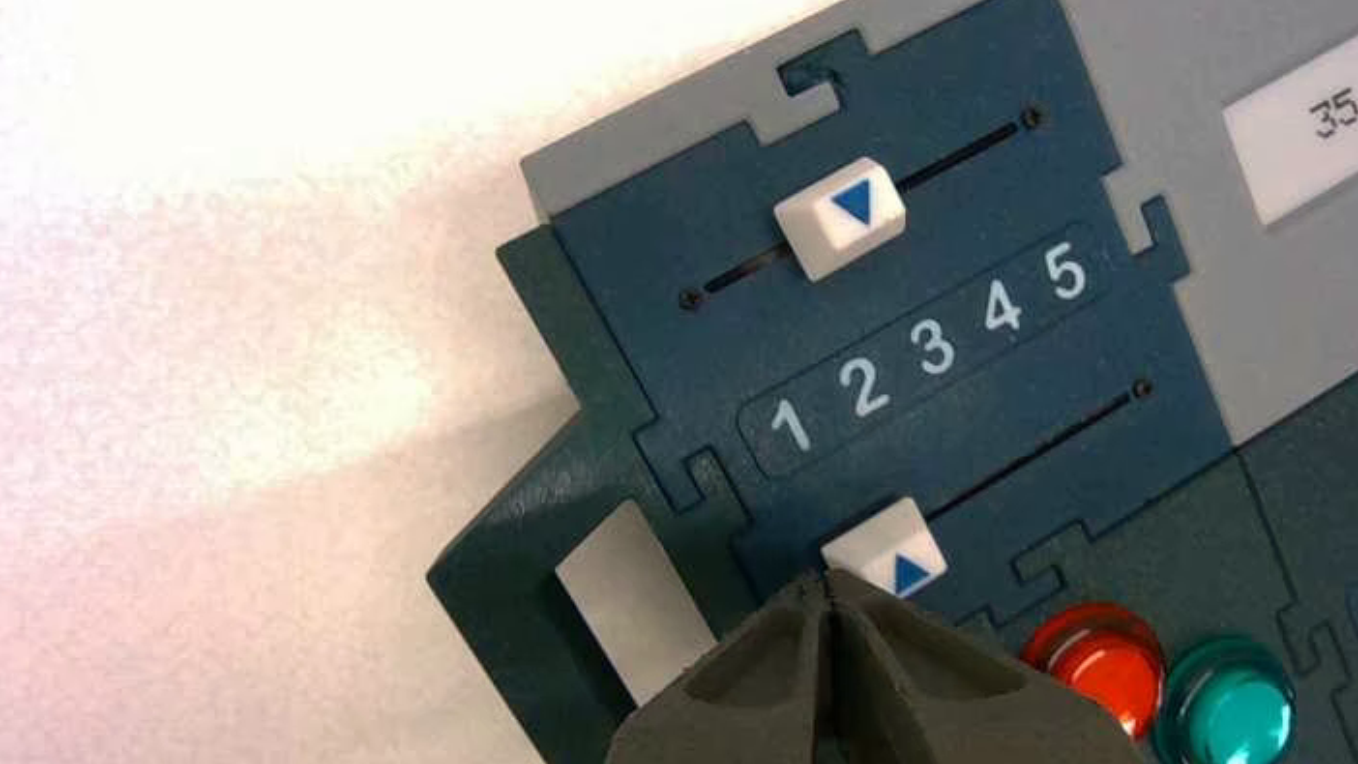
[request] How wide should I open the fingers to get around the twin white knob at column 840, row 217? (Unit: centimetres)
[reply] around 1.3 centimetres
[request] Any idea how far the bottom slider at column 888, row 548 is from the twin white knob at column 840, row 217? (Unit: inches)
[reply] around 2.3 inches
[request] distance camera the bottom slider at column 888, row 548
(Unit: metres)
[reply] around 0.151 metres
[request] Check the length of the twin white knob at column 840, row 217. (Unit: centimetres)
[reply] around 1.9 centimetres
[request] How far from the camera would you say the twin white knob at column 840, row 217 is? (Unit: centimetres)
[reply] around 13.2 centimetres
